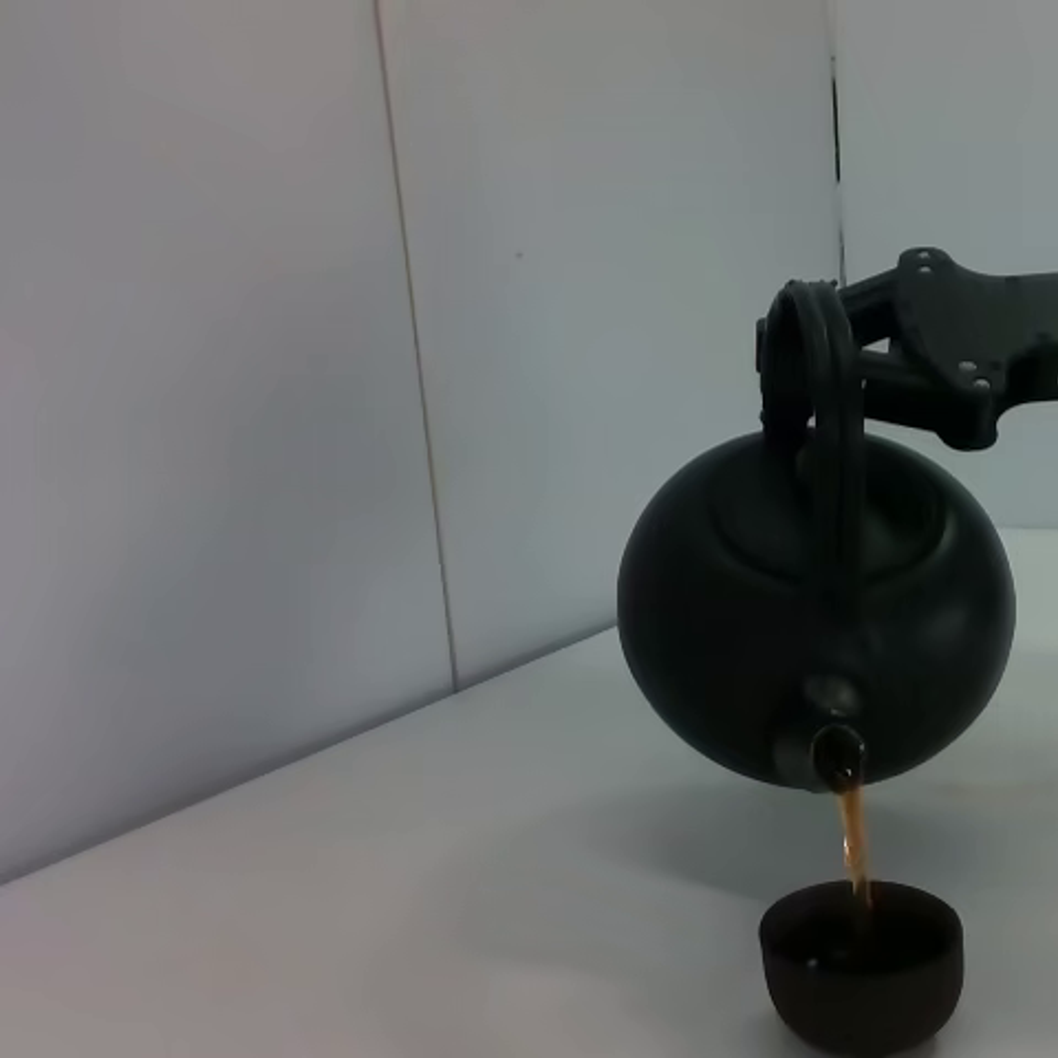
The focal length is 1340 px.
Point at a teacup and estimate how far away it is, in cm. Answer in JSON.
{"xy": [862, 966], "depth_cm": 35.5}
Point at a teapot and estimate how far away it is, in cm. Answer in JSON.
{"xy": [816, 607], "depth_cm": 36.3}
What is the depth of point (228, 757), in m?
0.574
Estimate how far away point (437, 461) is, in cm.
65.3
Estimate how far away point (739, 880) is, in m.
0.436
